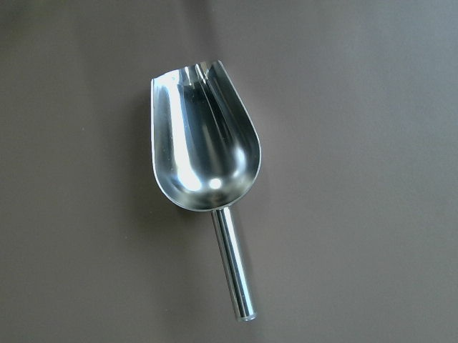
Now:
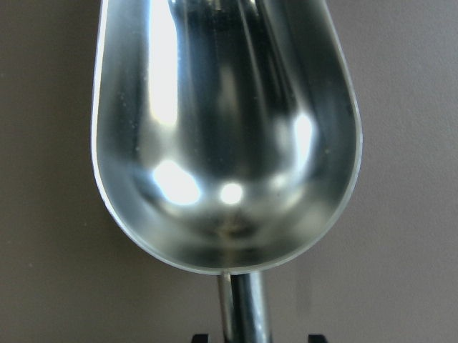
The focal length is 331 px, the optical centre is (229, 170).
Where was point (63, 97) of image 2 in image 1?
[135, 152]
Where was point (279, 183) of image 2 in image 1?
[235, 176]
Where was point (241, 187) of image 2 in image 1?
[219, 180]
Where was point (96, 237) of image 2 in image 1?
[157, 218]
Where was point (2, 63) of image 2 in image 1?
[106, 141]
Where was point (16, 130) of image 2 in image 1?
[115, 171]
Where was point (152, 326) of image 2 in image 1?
[189, 262]
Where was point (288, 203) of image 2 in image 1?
[239, 183]
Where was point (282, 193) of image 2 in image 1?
[236, 180]
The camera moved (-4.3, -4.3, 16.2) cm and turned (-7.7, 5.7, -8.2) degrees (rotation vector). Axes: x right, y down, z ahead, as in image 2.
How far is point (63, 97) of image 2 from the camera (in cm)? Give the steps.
Match in image 1: (135, 152)
Lens distortion: small
Without the rotation = (135, 152) rotated by (7.7, -5.7, 8.2) degrees = (103, 89)
Shift in x = 103 − 63 = 40 px
Pixels from centre = 103 − 229 = -126 px
Depth = (focal length × move right − pixels from centre × move ahead) ÷ shift = (331 × (-4.3) − (-126) × 16.2) ÷ 40 = (-1423.3 − (-2041.2)) ÷ 40 = 617.9 ÷ 40 = 15.4 cm
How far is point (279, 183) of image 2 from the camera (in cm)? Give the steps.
Match in image 1: (235, 176)
Lens distortion: small
Without the rotation = (235, 176) rotated by (7.7, -5.7, 8.2) degrees = (204, 130)
Shift in x = 204 − 279 = -75 px
Pixels from centre = 204 − 229 = -25 px
Depth = (focal length × move right − pixels from centre × move ahead) ÷ shift = (331 × (-4.3) − (-25) × 16.2) ÷ (-75) = (-1423.3 − (-405)) ÷ (-75) = -1018.3 ÷ (-75) = 13.6 cm
